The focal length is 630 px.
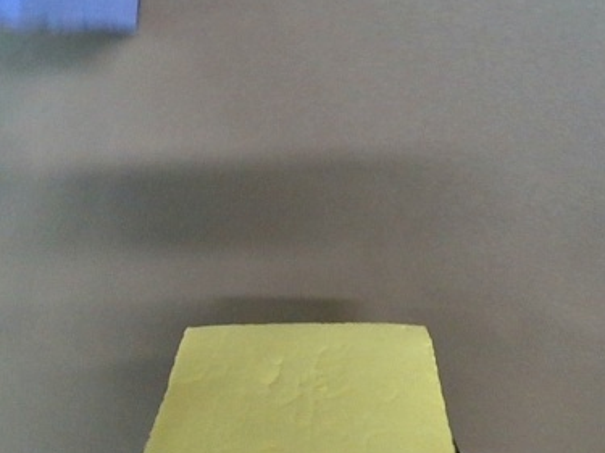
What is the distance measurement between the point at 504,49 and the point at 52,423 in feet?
0.730

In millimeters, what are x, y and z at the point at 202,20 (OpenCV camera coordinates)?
(-31, -65, 197)

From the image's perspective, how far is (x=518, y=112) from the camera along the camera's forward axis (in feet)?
0.603

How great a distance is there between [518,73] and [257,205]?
0.093 m

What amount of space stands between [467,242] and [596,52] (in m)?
0.069

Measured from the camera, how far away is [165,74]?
8.07 inches

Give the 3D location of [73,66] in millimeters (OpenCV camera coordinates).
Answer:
(-75, -53, 211)

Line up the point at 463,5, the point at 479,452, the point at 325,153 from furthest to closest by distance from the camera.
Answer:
the point at 479,452 > the point at 325,153 > the point at 463,5

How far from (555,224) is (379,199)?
0.056 meters

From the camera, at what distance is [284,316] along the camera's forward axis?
22.2 cm

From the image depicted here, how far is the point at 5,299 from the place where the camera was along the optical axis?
0.246 m

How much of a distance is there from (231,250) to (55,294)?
0.239ft

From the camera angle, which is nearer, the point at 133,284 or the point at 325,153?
the point at 325,153

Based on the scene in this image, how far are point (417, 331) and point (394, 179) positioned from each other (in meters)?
0.061

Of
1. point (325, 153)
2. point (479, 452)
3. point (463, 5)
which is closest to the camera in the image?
point (463, 5)

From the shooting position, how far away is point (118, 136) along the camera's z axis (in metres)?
0.215

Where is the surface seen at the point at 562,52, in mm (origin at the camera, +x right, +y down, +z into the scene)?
(76, -51, 176)

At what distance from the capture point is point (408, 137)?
0.635 feet

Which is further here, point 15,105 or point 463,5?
point 15,105

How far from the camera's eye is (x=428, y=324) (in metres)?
0.211

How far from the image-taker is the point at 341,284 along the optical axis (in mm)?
214

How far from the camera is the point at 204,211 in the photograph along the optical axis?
0.711ft
